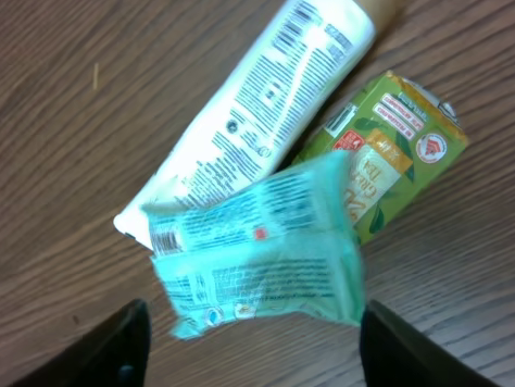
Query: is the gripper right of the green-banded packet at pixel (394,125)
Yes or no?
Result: no
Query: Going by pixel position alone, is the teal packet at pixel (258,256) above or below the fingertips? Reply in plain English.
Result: The teal packet at pixel (258,256) appears above the fingertips in the 2D image.
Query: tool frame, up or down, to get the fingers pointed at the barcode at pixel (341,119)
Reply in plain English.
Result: To aim directly at the barcode at pixel (341,119), the end effector must shift, in its own frame, up.
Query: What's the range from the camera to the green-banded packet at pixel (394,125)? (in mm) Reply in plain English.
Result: From the viewpoint of this photo, the green-banded packet at pixel (394,125) is 170 mm away.
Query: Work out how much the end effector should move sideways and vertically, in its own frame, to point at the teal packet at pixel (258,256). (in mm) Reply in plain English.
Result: The in-plane displacement from the gripper axis to the teal packet at pixel (258,256) amounts to 2 mm to the right and 33 mm down.
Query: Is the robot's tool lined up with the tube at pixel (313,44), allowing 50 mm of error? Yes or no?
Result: no
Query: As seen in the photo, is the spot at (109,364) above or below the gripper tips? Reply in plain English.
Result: The spot at (109,364) appears below the gripper tips in the photo.
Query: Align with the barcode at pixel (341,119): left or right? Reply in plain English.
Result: In the photo, the barcode at pixel (341,119) is found to the right of the gripper.
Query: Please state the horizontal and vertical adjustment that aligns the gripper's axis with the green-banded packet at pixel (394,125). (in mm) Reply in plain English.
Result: The in-plane displacement from the gripper axis to the green-banded packet at pixel (394,125) amounts to 68 mm to the right and 29 mm up.
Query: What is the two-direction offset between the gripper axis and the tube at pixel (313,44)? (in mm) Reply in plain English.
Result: In the tool frame, pointing the fingers straight at the tube at pixel (313,44) calls for a shift of 29 mm to the right and 64 mm up.
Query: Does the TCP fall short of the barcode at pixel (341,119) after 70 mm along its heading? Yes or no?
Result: yes
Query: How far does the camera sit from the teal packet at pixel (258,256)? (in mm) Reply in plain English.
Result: From the lens, the teal packet at pixel (258,256) is about 177 mm away.
